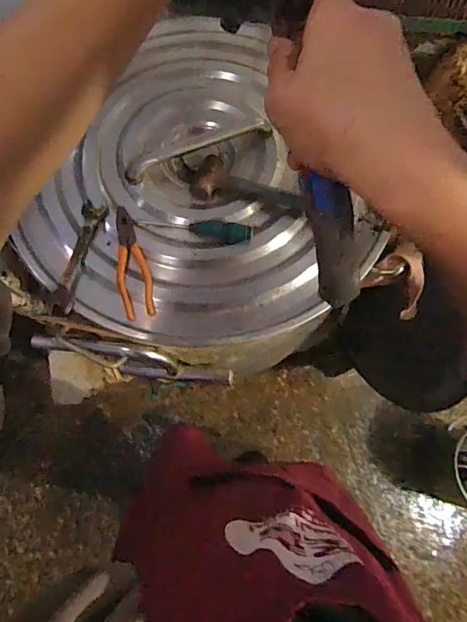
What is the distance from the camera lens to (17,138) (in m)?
0.201

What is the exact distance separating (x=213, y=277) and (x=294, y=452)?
1264mm

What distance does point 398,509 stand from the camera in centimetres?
179.7

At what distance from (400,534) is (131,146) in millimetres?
1712

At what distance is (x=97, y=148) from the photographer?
2.394 ft

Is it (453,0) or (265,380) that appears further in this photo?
(265,380)

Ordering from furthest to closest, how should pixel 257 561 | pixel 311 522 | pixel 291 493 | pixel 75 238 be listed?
pixel 75 238 > pixel 291 493 > pixel 311 522 > pixel 257 561

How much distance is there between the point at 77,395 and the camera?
121.2cm

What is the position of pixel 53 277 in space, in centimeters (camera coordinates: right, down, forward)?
(-28.6, -5.6, 65.3)

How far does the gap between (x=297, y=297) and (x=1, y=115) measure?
0.556m

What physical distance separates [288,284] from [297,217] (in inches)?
4.63

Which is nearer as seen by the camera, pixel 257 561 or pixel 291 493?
pixel 257 561

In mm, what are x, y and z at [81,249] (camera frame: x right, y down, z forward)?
(-251, -104, 675)

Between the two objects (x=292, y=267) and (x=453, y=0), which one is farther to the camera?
(x=292, y=267)

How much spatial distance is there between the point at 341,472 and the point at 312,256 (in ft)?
4.254

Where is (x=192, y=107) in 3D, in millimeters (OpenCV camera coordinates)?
(-81, -382, 754)

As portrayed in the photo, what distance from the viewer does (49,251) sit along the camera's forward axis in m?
0.669

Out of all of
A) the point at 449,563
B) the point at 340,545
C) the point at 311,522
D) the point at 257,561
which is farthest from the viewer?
the point at 449,563

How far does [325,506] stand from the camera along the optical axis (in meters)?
0.512

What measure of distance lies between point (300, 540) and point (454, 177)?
0.296 metres

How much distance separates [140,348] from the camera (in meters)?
0.714

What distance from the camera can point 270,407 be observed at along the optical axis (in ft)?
5.987

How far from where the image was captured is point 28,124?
0.203 metres
